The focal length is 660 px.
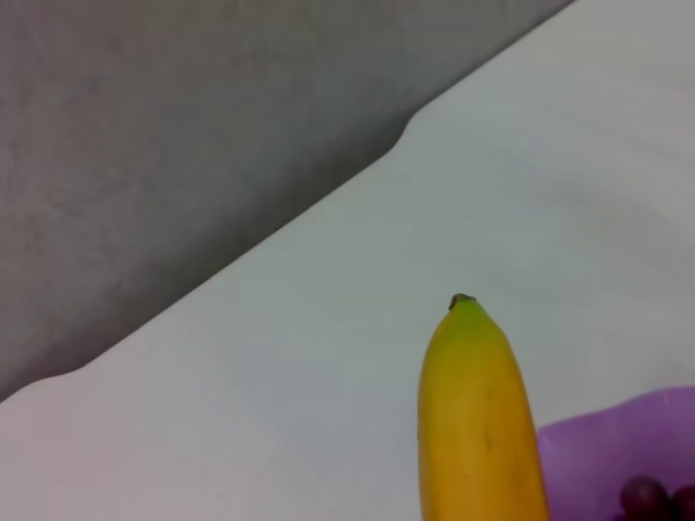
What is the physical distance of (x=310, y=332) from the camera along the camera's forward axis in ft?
1.488

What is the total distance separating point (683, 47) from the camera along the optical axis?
1.722 ft

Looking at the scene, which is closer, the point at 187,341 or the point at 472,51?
the point at 187,341

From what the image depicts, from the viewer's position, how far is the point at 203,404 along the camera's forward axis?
0.443m

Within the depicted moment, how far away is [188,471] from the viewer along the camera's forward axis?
16.12 inches

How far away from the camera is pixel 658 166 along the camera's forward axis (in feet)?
1.465

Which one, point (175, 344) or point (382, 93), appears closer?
point (175, 344)

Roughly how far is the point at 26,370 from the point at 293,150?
0.892 ft

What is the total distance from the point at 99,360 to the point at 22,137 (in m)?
0.177

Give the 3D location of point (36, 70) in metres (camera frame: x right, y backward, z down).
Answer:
(-0.189, -0.417, -0.121)

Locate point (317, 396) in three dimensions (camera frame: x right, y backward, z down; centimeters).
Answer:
(-1.4, -41.4, 8.4)

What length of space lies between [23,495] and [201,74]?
311 mm

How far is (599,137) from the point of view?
0.487 meters

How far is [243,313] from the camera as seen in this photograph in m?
0.491

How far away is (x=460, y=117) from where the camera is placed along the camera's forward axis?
565 mm

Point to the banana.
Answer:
(477, 424)

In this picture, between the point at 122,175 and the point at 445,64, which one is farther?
the point at 445,64

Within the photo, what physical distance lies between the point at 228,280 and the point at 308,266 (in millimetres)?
69
